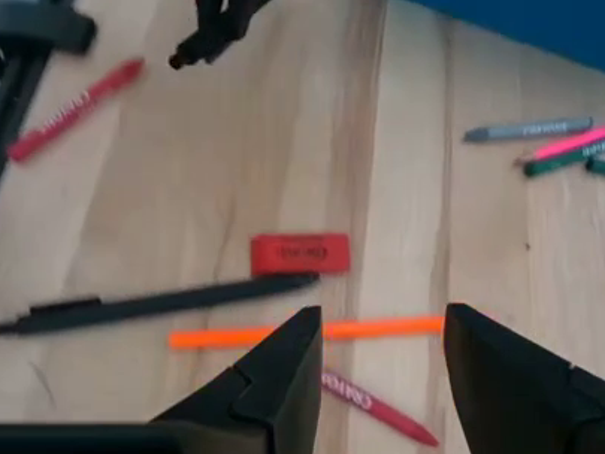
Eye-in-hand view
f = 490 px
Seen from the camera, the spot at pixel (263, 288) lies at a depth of 235 millimetres.
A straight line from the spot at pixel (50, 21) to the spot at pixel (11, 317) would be 162 millimetres long.
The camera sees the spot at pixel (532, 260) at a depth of 260 millimetres.
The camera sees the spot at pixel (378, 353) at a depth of 234 millimetres.
